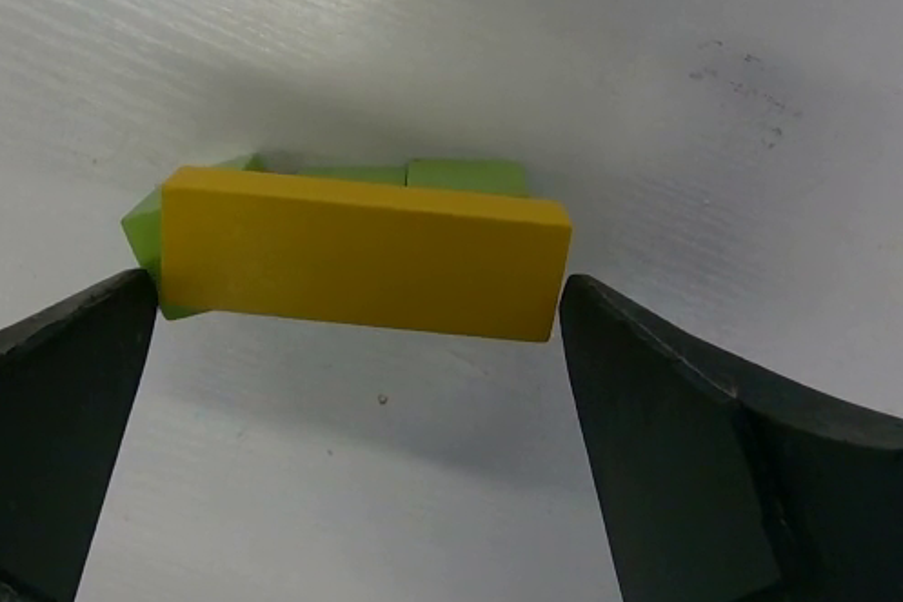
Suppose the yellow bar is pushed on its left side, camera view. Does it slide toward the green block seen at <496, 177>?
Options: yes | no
yes
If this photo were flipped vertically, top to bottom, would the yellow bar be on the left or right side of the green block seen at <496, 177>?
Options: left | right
left
